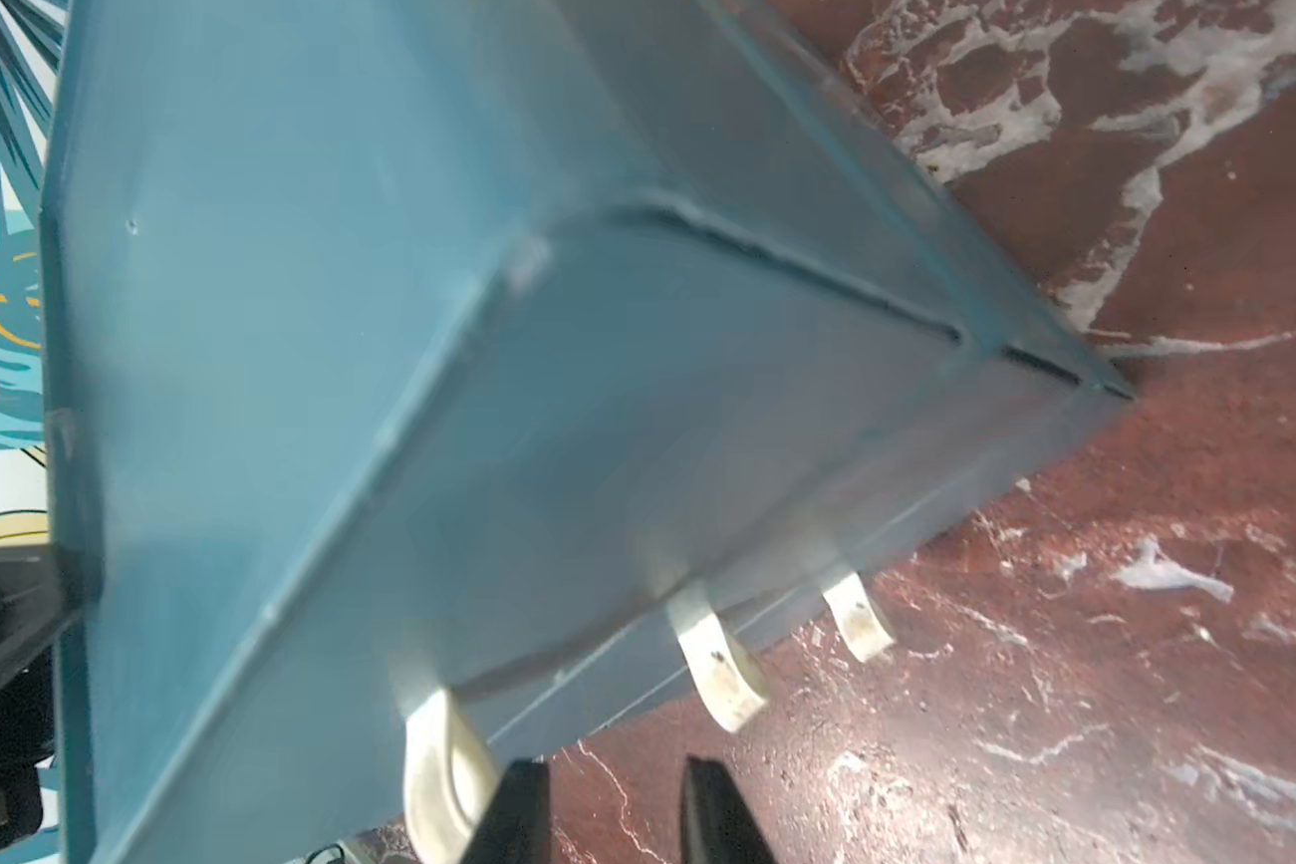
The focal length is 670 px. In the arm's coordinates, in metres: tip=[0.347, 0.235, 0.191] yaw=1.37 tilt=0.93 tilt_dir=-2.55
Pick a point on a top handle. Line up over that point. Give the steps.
Top handle: at (440, 784)
Where the gripper would land: (991, 632)
Error right in the image ≈ -0.025 m
Error up in the image ≈ -0.002 m
Image right, in the arm's axes = (cos(yaw), sin(yaw)) = (cos(1.37), sin(1.37)) = (0.199, 0.980)
Image up, in the arm's axes = (-sin(yaw), cos(yaw)) = (-0.980, 0.199)
Move = error right × image right + error up × image up = -0.025 × (0.199, 0.980) + (-0.002) × (-0.980, 0.199) = (-0.003, -0.025) m
New position = tip + move = (0.347, 0.235) + (-0.003, -0.025) = (0.344, 0.210) m
Length of the move = √((-0.003)² + (-0.025)²) = 0.025 m
Lined up already (within 0.02 m)? 0.025 ≥ 0.02, so no
